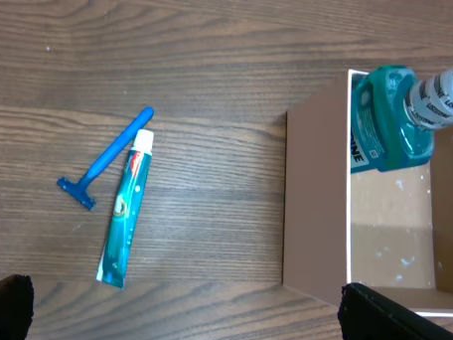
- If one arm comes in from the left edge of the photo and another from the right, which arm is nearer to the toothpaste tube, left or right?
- Left
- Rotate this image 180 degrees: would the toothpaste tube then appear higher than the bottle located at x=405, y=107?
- Yes
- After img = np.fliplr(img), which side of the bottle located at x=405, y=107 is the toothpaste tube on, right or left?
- Right
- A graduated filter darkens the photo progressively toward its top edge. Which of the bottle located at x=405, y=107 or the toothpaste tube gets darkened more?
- The bottle
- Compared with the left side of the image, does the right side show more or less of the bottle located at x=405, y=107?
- More
